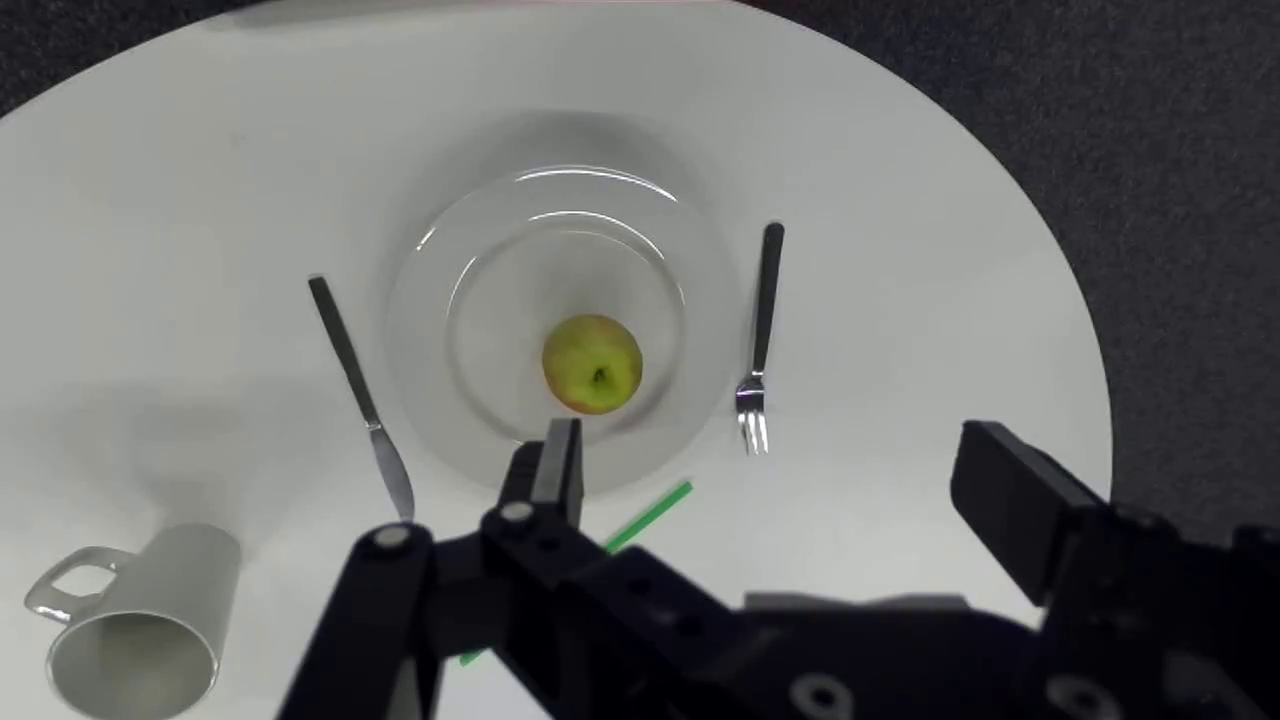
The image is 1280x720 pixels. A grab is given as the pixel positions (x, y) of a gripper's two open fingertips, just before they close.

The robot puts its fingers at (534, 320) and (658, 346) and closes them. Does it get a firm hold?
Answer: No

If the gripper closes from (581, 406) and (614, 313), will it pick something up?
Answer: Yes

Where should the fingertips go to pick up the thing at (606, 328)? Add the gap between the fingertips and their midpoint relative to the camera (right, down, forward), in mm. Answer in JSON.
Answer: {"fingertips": [[534, 388], [645, 329]], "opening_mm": 84, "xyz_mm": [-35, -3, 488]}

